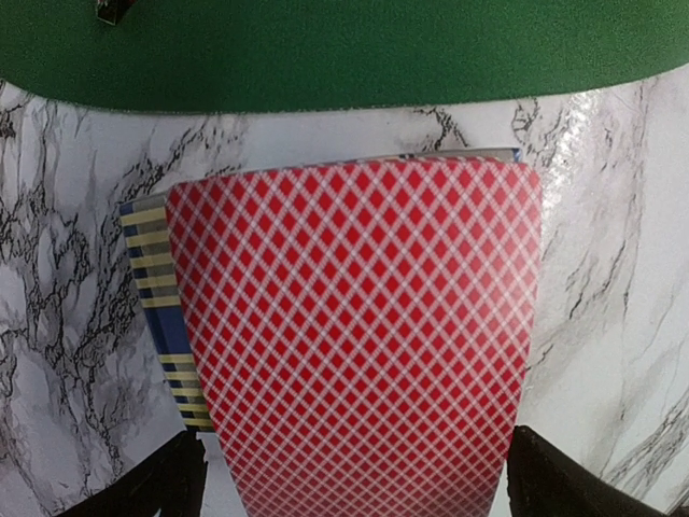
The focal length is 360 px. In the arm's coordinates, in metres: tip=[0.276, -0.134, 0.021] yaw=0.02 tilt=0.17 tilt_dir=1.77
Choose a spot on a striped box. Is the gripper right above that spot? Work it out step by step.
Striped box: pixel (151, 302)
Going straight down, the gripper lands at: (354, 454)
Offset right in the picture ≈ -0.048 m
Offset up in the picture ≈ 0.048 m
Picture right, in the arm's axes = (cos(yaw), sin(yaw)) = (cos(0.02), sin(0.02)) = (1.000, 0.020)
Picture up, in the arm's axes = (-sin(yaw), cos(yaw)) = (-0.020, 1.000)
Move = offset right × picture right + offset up × picture up = -0.048 × (1.000, 0.020) + 0.048 × (-0.020, 1.000) = (-0.049, 0.047) m
Target = tip + move = (0.276, -0.134) + (-0.049, 0.047) = (0.227, -0.087) m
Distance to move = √((-0.049)² + 0.047²) = 0.068 m
Lined up (within 0.02 m)? 0.068 ≥ 0.02, so no
